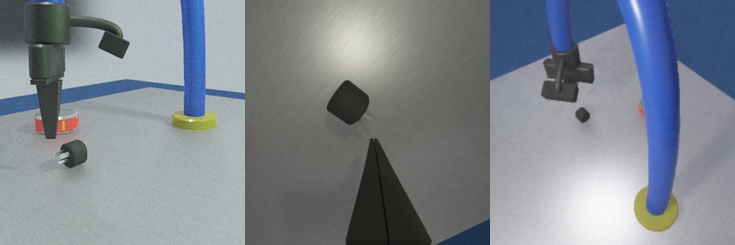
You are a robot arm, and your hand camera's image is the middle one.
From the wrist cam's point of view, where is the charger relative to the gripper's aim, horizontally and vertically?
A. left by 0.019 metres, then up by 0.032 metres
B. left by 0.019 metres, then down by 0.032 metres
A
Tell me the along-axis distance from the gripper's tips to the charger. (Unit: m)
0.011 metres
